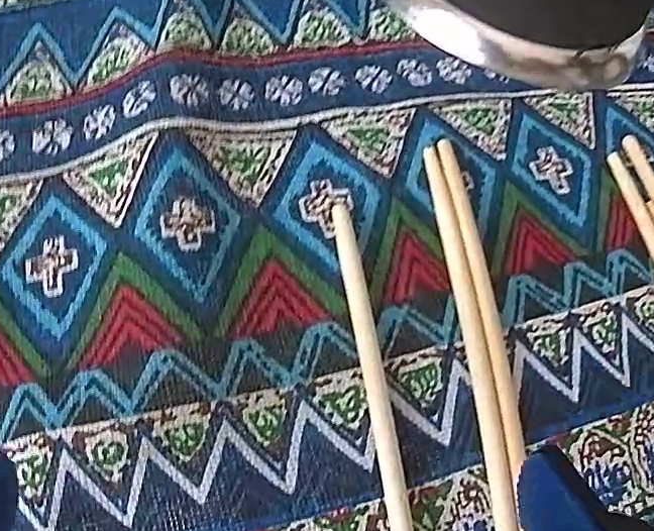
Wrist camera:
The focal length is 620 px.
Ranking the surface at column 441, row 35 and the surface at column 280, row 383 by depth, the farther comes out as the surface at column 441, row 35.
Measured from the camera, the surface at column 170, row 235 is fifteen centimetres away.
Measured from the camera, the farther of the surface at column 30, row 337 and the surface at column 333, row 243 is the surface at column 333, row 243.
